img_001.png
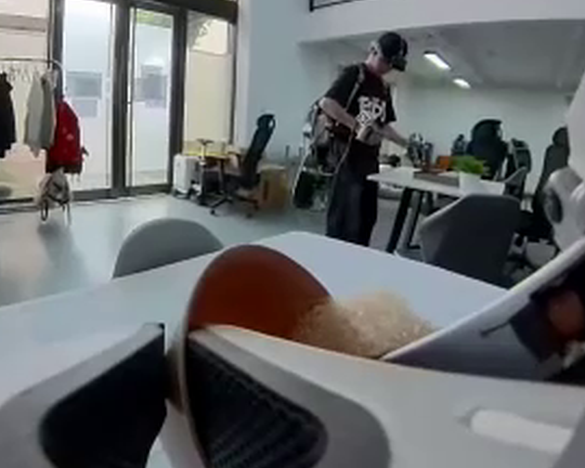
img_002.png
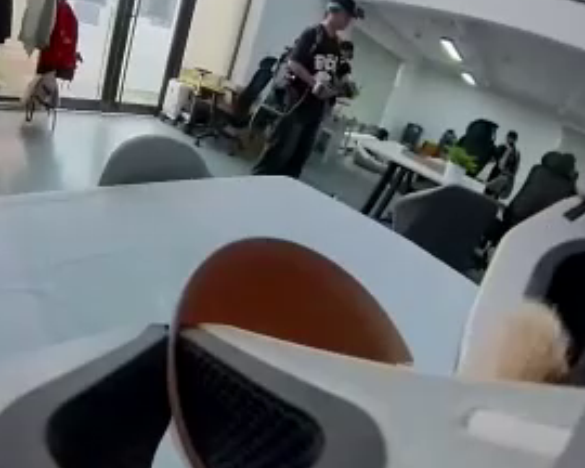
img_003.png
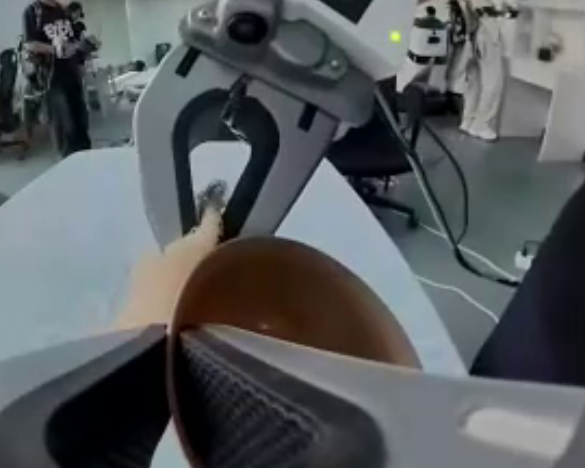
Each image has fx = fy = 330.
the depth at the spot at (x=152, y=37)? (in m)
4.99 meters.

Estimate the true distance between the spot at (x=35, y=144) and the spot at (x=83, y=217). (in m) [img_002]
About 2.35 meters, straight-line.

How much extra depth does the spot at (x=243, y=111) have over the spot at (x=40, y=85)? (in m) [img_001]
Roughly 2.32 meters farther from the camera.

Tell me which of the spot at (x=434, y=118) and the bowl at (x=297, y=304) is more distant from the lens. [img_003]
The spot at (x=434, y=118) is further.

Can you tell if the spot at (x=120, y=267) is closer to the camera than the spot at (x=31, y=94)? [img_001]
Yes

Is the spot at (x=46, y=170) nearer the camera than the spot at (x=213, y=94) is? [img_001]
Yes

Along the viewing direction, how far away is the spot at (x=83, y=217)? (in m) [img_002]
I'd estimate 0.40 meters.

